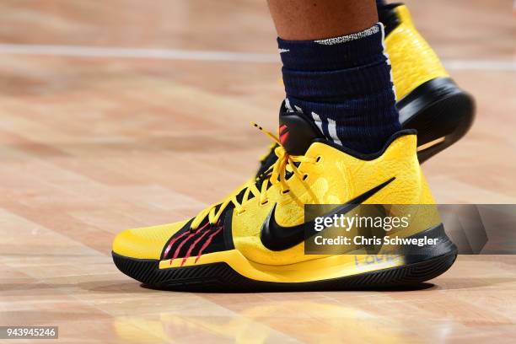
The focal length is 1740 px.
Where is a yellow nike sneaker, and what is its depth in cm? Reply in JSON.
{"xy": [284, 231], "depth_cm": 155.7}
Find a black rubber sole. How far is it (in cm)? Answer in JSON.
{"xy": [244, 283], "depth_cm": 155.9}
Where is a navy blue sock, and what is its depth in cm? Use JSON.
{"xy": [343, 87], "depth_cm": 155.3}
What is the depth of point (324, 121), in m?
1.565
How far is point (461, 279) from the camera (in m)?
1.612
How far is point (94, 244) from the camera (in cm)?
172.7
